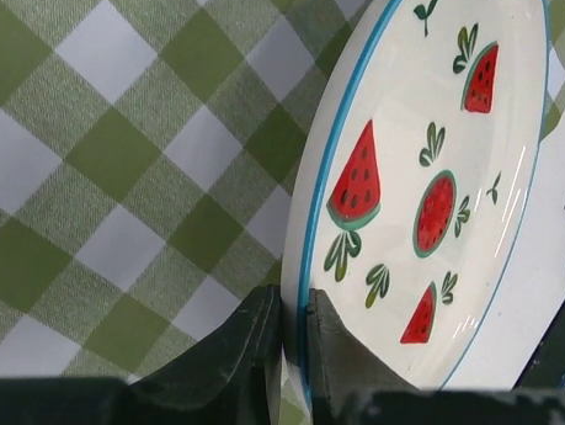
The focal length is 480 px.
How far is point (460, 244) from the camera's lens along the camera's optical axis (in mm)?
242

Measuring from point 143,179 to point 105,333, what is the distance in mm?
61

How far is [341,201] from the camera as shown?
0.149 meters

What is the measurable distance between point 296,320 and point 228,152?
0.321 feet

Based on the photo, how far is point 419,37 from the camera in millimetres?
158

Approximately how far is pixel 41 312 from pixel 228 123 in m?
0.099

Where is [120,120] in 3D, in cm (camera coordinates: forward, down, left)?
(17.6, -3.2, 5.7)

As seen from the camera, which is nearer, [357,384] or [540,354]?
[357,384]

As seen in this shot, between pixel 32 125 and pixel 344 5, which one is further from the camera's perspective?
pixel 344 5

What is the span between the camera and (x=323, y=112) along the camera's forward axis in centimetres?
12.8

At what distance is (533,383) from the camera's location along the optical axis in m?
0.373

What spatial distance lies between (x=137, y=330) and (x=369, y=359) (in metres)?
0.131

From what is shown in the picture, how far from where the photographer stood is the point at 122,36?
0.172m

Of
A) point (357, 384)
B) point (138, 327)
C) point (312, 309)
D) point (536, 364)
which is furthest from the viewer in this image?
point (536, 364)

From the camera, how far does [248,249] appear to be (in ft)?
0.700

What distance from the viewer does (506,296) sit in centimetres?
32.8

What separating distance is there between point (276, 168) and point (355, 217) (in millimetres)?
65

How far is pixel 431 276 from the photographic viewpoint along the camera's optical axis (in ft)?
0.738

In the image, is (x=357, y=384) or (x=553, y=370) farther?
(x=553, y=370)

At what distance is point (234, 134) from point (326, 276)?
7.8 centimetres

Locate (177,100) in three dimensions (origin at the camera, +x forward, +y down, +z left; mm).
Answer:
(186, -42, 39)

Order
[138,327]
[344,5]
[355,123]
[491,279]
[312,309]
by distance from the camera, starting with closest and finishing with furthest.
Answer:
[312,309]
[355,123]
[138,327]
[344,5]
[491,279]

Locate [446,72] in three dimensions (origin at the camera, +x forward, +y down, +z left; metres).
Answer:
(0.179, -0.052, -0.061)
